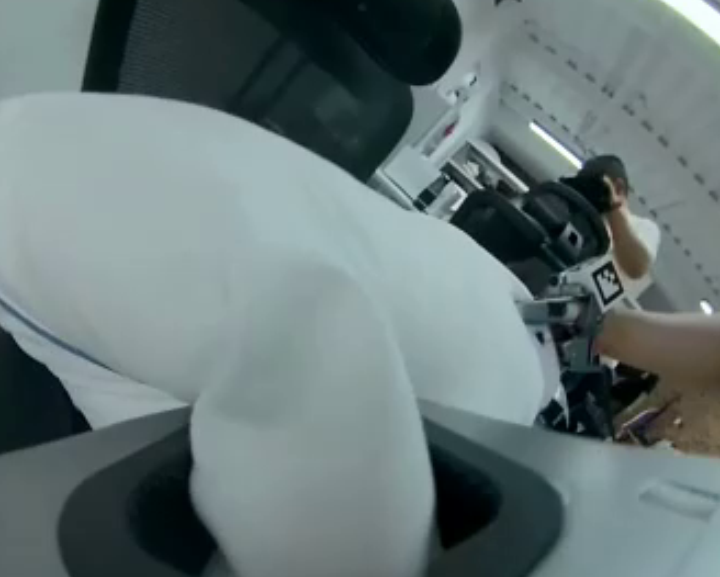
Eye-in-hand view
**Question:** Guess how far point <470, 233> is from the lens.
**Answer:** 0.880 meters.

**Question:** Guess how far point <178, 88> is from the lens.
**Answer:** 0.293 meters.

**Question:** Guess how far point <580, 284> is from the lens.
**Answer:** 0.429 meters.

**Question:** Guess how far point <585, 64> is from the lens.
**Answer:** 2.634 meters.

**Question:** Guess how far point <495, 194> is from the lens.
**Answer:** 0.822 meters.

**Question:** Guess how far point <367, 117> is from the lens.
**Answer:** 0.515 meters.

